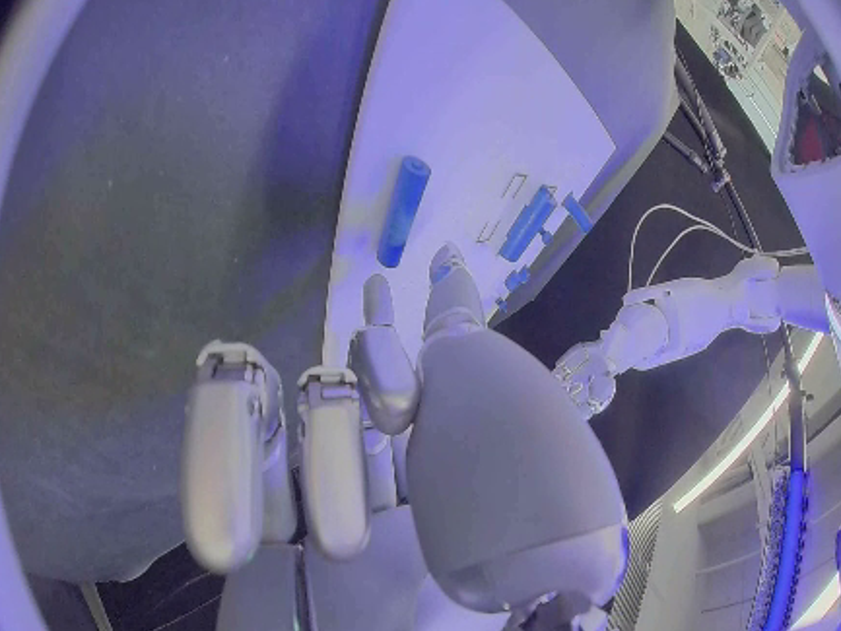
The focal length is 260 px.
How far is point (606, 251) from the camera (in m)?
0.656
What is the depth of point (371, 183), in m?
0.108
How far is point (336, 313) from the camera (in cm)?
16.2
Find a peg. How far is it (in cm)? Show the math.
Pixel: (401, 206)
Opposite edges: (383, 264), (419, 157)
Size in pixels = sqrt((419 - 383)^2 + (264 - 157)^2) = 113 px
True size: about 4.9 cm
Distance from the camera = focal length * true size / size in pixels = 260 * 4.9 / 113 = 11.3 cm
